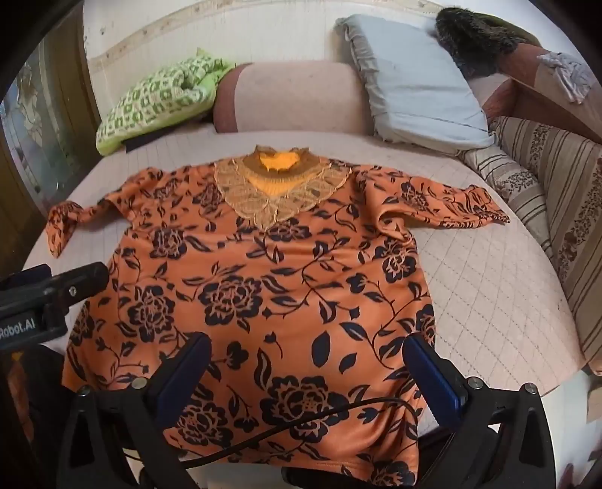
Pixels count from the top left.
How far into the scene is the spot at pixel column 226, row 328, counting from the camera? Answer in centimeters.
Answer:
Roughly 21.8cm.
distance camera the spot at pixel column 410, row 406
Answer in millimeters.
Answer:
It's roughly 176mm from the lens.
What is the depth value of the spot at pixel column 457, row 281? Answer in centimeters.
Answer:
Maybe 26.6cm.
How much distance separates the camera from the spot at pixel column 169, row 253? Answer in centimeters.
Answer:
Depth: 29.3cm.
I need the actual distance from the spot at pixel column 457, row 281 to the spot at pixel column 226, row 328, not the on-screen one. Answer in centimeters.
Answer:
~29.4cm
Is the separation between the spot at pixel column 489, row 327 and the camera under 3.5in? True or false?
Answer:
false
